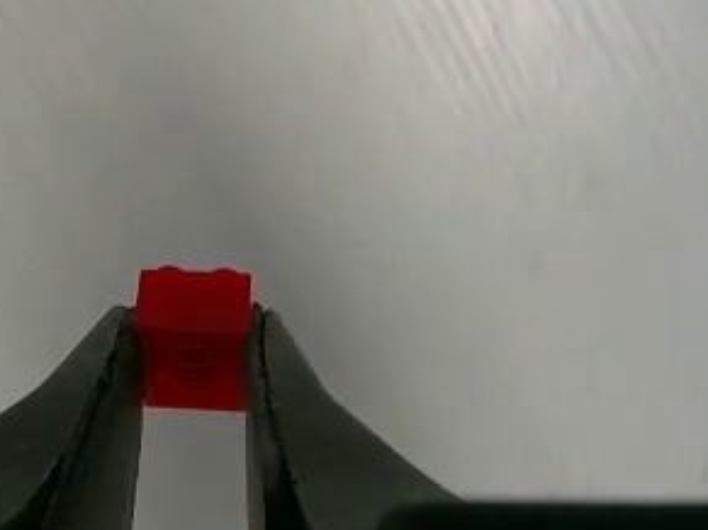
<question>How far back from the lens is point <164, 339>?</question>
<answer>13.7 cm.</answer>
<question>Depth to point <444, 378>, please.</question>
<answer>29.0 cm.</answer>
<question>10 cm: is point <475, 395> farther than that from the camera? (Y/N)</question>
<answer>Y.</answer>
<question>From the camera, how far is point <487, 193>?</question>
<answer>27.7 cm.</answer>
